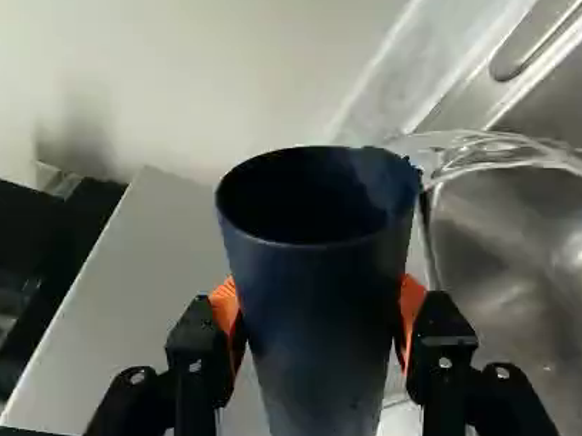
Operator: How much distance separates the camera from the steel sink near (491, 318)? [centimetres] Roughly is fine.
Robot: 32 cm.
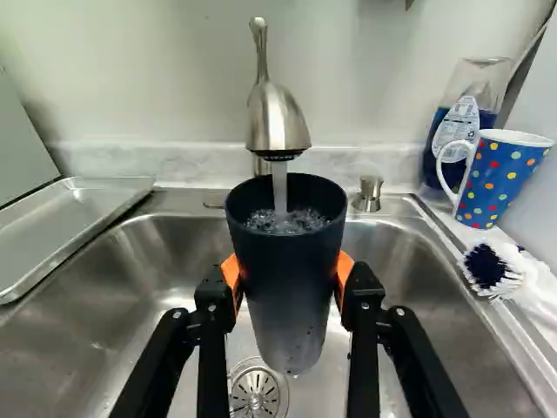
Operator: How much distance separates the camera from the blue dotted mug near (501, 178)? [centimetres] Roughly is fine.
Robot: 29 cm.
